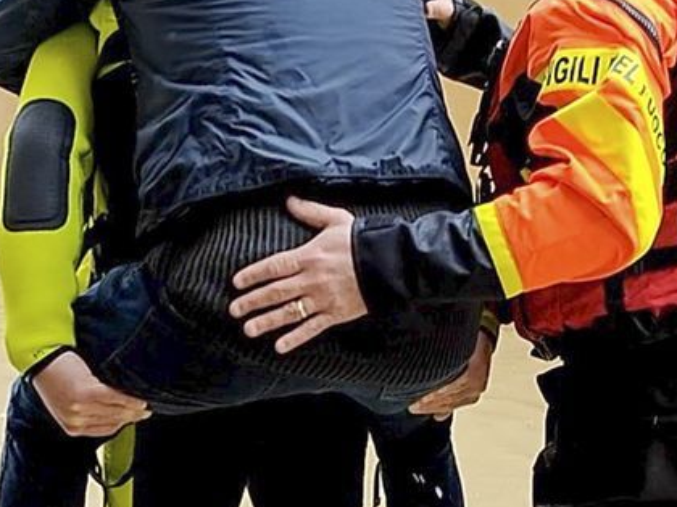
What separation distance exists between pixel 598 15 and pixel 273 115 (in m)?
0.45

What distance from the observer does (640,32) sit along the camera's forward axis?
1.82m

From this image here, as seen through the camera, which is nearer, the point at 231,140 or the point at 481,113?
the point at 231,140

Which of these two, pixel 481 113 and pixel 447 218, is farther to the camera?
pixel 481 113

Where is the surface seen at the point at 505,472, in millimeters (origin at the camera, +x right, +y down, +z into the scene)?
(562, 737, 4674)

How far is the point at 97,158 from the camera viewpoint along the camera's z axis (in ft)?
6.93

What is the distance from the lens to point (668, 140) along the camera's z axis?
194 centimetres

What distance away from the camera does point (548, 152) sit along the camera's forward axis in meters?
1.81

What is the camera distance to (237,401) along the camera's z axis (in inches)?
77.8

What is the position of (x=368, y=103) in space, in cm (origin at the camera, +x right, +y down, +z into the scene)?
(4, -20, 189)

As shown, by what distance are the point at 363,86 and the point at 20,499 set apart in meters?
0.85

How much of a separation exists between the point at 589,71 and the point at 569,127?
8 cm

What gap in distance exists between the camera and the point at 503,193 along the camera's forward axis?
78.5 inches

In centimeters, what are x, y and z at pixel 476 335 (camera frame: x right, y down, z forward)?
(20, 12, 206)

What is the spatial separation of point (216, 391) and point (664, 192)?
0.69 m

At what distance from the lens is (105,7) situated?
2077mm

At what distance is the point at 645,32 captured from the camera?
1.82 m

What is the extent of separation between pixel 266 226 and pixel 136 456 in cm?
62

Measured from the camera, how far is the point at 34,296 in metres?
2.00

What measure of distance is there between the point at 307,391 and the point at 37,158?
508 mm
